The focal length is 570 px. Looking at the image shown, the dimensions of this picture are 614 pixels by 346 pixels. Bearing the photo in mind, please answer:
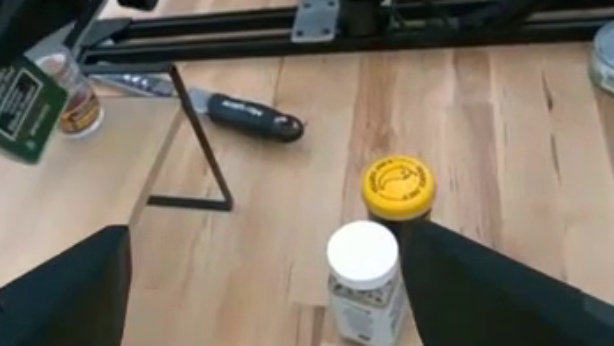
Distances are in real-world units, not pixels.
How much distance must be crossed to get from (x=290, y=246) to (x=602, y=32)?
1.207 ft

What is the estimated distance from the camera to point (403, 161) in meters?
0.42

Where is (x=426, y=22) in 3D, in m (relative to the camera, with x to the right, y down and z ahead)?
(0.133, -0.173, 0.675)

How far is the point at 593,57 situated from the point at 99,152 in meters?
0.47

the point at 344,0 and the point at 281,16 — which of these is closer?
the point at 344,0

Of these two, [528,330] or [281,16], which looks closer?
[528,330]

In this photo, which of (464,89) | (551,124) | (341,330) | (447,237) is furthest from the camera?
(464,89)

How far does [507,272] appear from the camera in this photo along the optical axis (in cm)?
8.8

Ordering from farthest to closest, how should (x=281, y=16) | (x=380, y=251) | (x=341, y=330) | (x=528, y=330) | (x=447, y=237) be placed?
1. (x=281, y=16)
2. (x=341, y=330)
3. (x=380, y=251)
4. (x=447, y=237)
5. (x=528, y=330)

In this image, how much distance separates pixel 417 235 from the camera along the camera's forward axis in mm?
105

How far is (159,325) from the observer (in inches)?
19.12

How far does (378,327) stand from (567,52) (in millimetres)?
387

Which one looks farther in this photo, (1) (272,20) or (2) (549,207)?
(1) (272,20)

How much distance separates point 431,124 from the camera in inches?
23.35

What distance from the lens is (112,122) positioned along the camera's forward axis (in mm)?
442

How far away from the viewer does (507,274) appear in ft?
0.29

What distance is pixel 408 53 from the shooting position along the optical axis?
2.198ft

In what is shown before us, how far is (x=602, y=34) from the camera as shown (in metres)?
0.59

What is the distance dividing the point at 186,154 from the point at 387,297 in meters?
0.32

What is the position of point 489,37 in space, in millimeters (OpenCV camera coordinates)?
(194, -147, 650)

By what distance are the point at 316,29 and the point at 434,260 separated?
623 mm

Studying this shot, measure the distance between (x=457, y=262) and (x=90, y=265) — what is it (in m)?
0.06

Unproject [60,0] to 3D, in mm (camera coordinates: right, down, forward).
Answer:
(-153, -107, 334)
